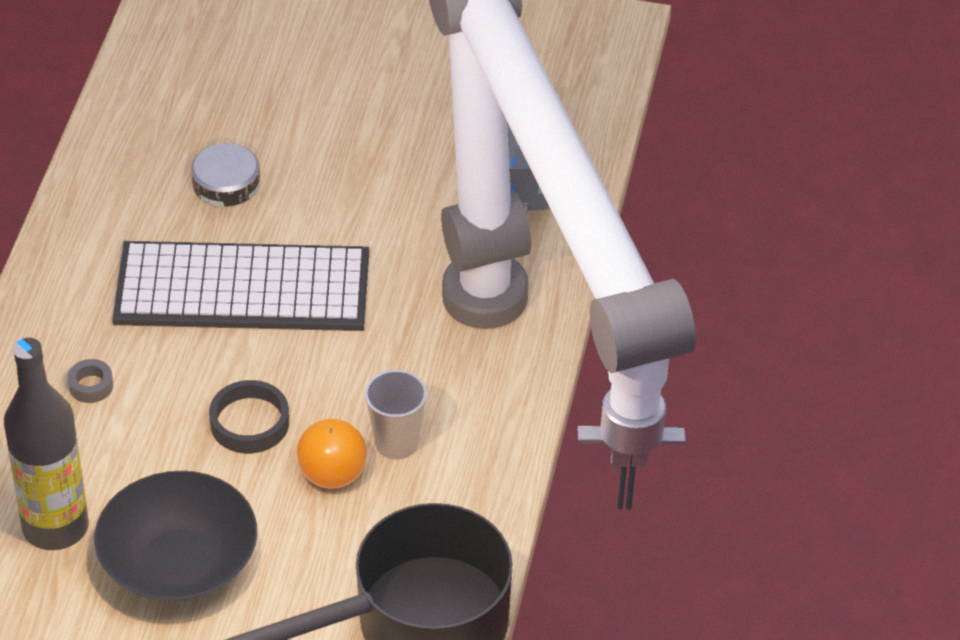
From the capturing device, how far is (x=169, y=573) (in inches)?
131.55

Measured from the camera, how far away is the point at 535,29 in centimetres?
394.7

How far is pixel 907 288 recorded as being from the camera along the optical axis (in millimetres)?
4933

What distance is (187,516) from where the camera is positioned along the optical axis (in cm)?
338.9

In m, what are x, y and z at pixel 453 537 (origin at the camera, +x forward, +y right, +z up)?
(3.330, -0.029, -0.241)

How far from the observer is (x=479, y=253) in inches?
137.94

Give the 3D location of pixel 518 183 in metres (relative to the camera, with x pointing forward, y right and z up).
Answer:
(3.687, 0.047, 0.168)

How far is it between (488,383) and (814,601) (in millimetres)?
1141

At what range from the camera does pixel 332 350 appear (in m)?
3.569

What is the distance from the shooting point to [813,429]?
4.730 meters

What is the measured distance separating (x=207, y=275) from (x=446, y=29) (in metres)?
0.511

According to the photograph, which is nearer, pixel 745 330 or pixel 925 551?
pixel 925 551

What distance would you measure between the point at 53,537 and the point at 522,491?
53.3 centimetres

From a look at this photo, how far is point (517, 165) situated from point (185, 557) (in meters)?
0.669

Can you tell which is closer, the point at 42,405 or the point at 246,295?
the point at 42,405

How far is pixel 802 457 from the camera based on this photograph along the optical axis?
469.2 centimetres

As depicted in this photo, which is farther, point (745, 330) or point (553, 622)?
point (745, 330)

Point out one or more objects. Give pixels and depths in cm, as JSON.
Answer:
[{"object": "cup", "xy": [396, 412], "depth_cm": 347.1}, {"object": "bowl", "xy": [175, 535], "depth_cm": 337.7}]
